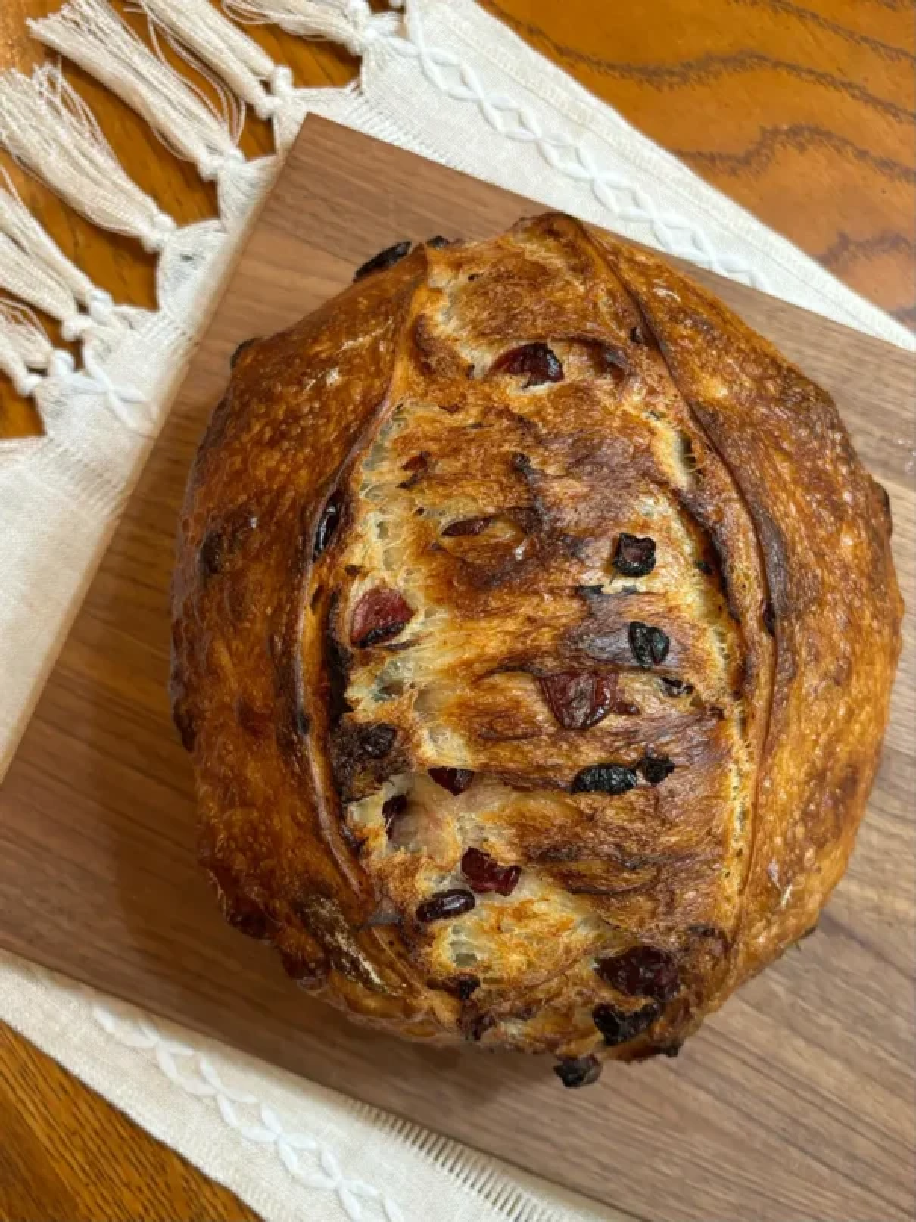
**What's the z-distance of the dried cranberry at 642,972 from the camera? [meters]**
0.412 metres

**Judging from the image, how far is the dried cranberry at 642,972 from the round bread loaf at 530,645? [meters]**
0.086 metres

**Need depth of pixel 59,282 from the camera. [meters]**
0.523 metres

**Estimate the true distance between pixel 710,494 and pixel 562,783. [meters]**
0.078 metres

**If I'm looking through this camera, how far away is the round bread loaf at 530,645? [meters]**
0.396 metres

